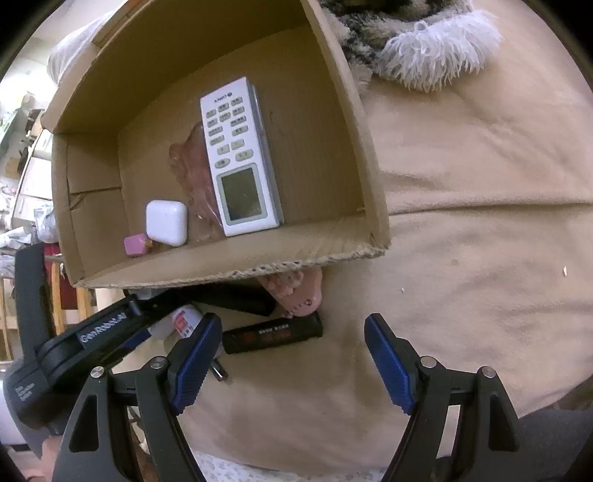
1. What margin of depth does the point at (178,301) have over the point at (336,223)?
Options: 0.8 inches | 3.6 inches | 1.7 inches
1.7 inches
2. Tell me the distance from the viewpoint to the point at (169,247).
Options: 4.5 inches | 7.9 inches
7.9 inches
3. The point at (373,232) closer than the point at (441,166)?
Options: No | Yes
Yes
4. How far is the point at (252,332) from me, looking through this camera?
Options: 6.2 inches | 3.4 inches
6.2 inches
